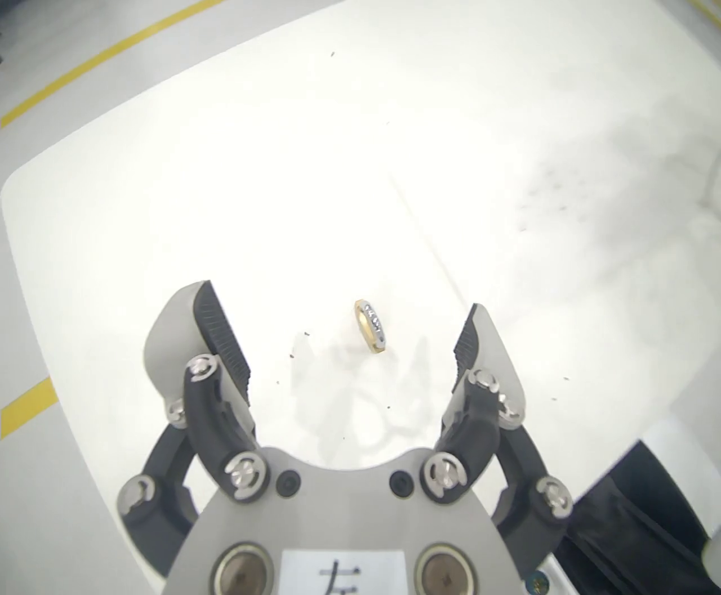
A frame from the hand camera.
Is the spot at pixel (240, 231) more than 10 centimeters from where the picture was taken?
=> Yes.
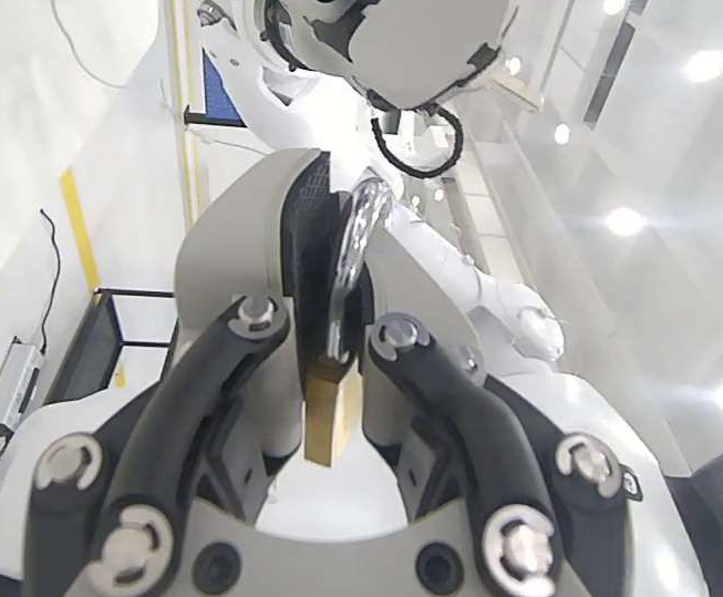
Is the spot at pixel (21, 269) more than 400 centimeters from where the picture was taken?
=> No.
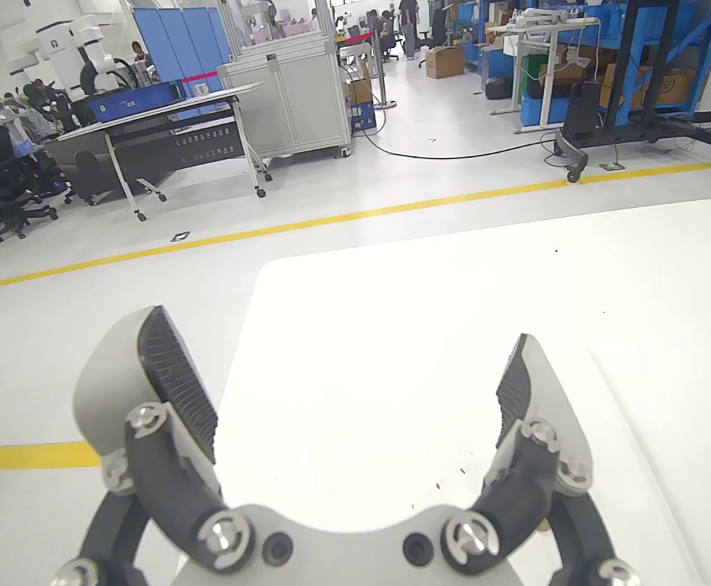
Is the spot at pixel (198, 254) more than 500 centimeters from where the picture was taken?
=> No.
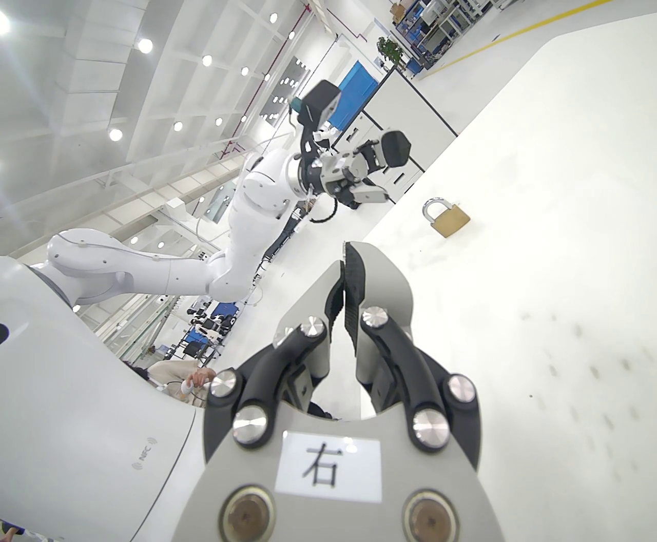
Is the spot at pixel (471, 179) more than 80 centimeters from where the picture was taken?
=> No.
